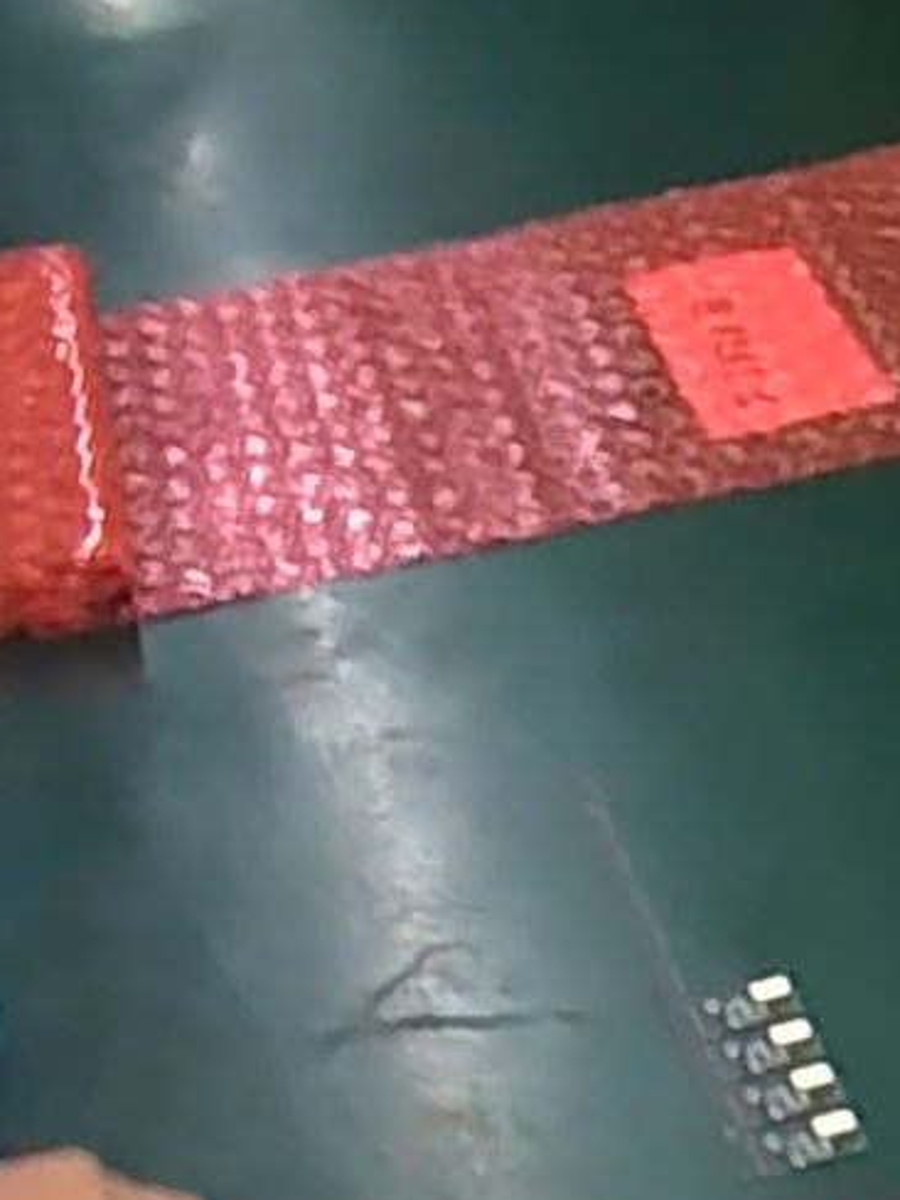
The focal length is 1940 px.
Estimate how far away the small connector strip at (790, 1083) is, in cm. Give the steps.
Endpoints: (741, 984), (824, 1166)
Physical size ~ 3.7 cm
Size in pixels = sqrt((824 - 741)**2 + (1166 - 984)**2) = 200 px
Distance from the camera = focal length * physical size / size in pixels = 1940 * 3.7 / 200 = 35.9 cm
